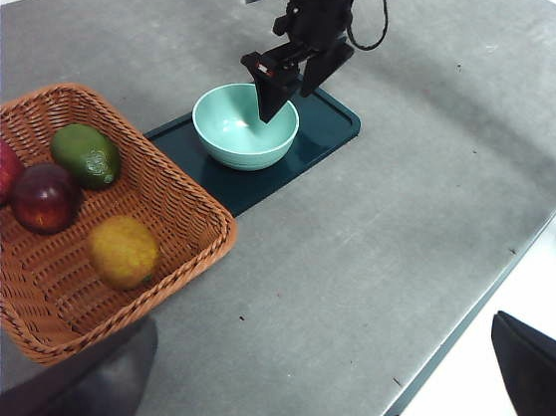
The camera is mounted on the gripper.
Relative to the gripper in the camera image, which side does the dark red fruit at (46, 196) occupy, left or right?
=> left
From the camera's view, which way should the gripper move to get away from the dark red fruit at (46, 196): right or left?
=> right
